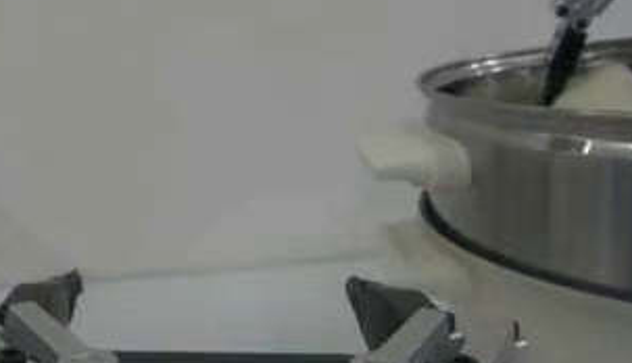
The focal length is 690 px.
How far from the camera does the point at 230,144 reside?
2.258 feet

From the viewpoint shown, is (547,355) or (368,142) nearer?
(547,355)

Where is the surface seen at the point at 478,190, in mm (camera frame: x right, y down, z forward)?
(73, 3, 336)

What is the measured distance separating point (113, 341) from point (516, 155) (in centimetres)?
40.4

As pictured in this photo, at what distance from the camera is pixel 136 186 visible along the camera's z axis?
68.9cm

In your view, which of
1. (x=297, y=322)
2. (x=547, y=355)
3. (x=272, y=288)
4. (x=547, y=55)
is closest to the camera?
(x=547, y=355)

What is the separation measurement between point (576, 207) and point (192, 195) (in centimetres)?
46.1

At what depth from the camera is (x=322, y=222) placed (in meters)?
0.72

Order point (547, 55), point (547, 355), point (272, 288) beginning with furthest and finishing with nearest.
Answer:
point (272, 288) > point (547, 55) > point (547, 355)

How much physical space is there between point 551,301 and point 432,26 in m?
0.42

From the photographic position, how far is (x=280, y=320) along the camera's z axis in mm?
604

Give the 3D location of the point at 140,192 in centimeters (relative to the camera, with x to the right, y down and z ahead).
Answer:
(-18.0, 1.2, 69.1)

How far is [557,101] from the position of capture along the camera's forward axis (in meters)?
0.45

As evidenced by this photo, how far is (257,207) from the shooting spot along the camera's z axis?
0.71 metres

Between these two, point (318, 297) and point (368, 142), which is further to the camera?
point (318, 297)

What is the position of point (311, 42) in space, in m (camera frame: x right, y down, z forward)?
(-0.006, -0.135, 0.672)

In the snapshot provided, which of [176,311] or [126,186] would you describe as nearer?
[176,311]

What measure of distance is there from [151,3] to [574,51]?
38.9cm

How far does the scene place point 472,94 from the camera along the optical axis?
1.455ft

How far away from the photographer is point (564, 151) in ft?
0.96

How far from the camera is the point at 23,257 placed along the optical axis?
0.70 metres

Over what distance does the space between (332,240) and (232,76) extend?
0.646ft

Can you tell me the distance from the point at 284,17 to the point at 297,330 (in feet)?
0.96
